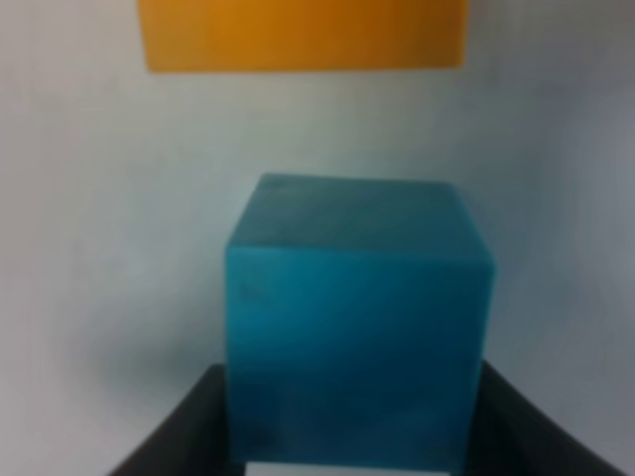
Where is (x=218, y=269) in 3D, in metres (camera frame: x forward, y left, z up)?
(0.128, 0.021, -0.006)

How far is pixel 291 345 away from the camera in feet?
0.335

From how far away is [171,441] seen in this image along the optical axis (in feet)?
0.313

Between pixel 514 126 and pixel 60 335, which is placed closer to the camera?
pixel 514 126

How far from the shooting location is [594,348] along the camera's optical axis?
0.134 metres

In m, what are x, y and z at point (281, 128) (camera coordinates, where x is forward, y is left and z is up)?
(0.114, 0.007, 0.021)

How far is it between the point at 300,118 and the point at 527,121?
42 millimetres

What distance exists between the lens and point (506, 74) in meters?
0.107

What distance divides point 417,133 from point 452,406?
5.0cm

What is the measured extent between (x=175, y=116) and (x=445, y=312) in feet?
0.201

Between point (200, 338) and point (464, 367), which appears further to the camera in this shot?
point (200, 338)

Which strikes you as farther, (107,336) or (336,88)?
(107,336)

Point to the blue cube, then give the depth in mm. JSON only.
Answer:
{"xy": [357, 317], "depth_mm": 102}

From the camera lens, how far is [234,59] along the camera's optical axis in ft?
0.333

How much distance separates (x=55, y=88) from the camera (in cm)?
11.2

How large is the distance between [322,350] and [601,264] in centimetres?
6.2

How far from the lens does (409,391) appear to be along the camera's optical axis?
4.18 inches

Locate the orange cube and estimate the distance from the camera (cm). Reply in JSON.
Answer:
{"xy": [299, 34], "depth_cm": 9.9}

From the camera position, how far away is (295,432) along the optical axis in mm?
108
